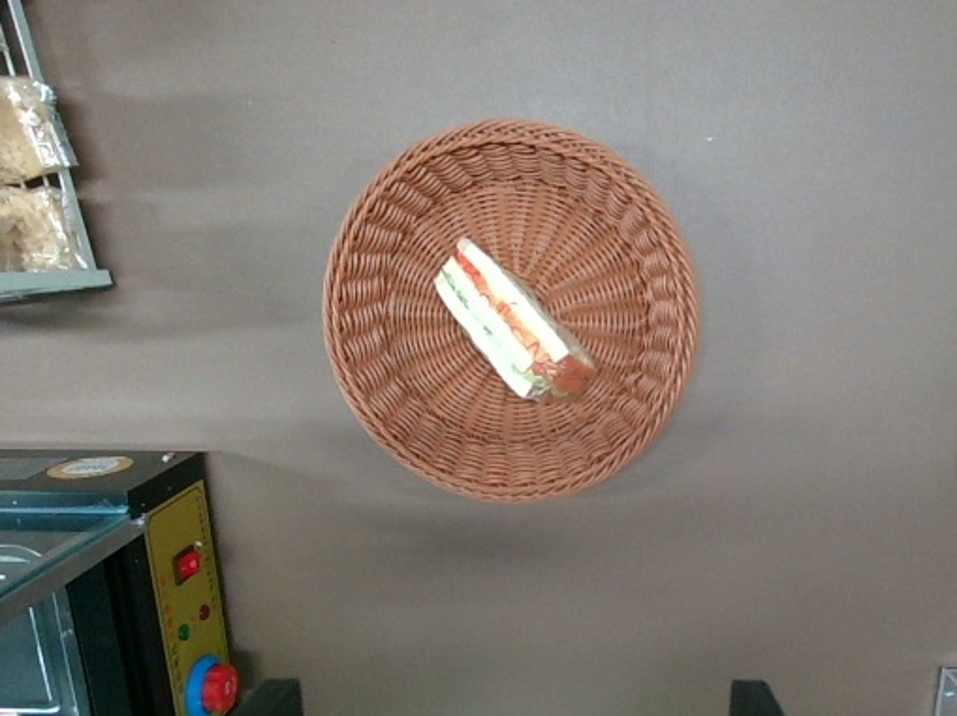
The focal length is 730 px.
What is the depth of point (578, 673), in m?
0.716
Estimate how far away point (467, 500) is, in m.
0.668
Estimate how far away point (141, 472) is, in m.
0.585
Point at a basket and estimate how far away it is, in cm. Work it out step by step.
Position in the image: (540, 194)
Opposite edges: (510, 121), (510, 500)
Span in the image = 500 - 121 = 379 px
Physical span ~ 29.1 cm
Distance = focal length * physical span / span in the image = 730 * 29.1 / 379 = 56.1 cm
